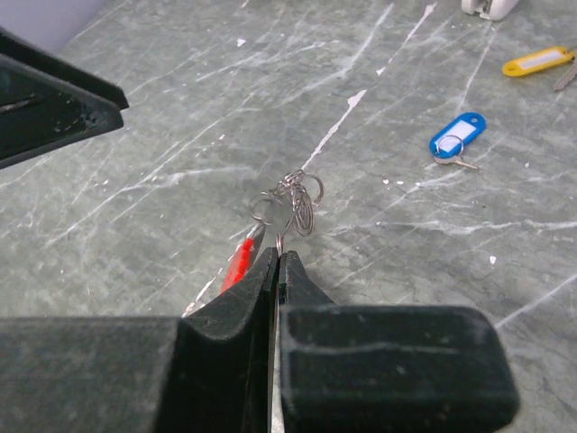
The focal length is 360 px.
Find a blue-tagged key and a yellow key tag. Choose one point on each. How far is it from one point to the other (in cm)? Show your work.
Blue-tagged key: at (447, 144), depth ≈ 27.0 cm
Yellow key tag: at (550, 58), depth ≈ 26.9 cm
Offset in the image plane ≈ 10.4 cm
Depth offset = 27.0 − 26.9 = 0.1 cm
Straight-line distance = √(offset in the image plane² + depth offset²) = √(10.4² + 0.1²) = 10.4 cm
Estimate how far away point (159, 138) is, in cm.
38.9
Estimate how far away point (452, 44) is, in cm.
31.3
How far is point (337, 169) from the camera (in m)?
0.297
